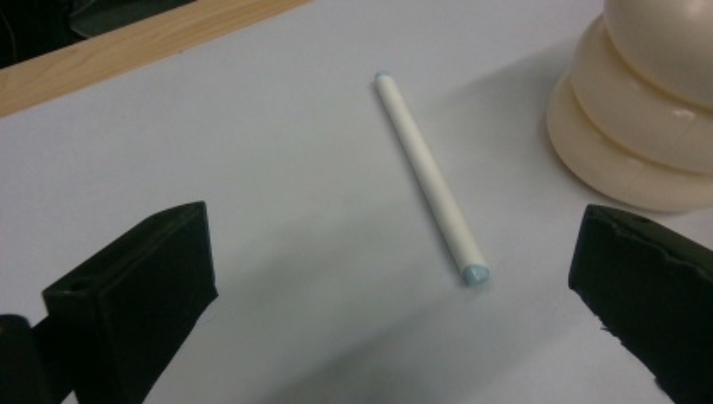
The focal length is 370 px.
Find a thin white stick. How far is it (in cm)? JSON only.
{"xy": [429, 177], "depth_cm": 19.2}
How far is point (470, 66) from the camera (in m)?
0.248
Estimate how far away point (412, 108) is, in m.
0.231
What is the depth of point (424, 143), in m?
0.204
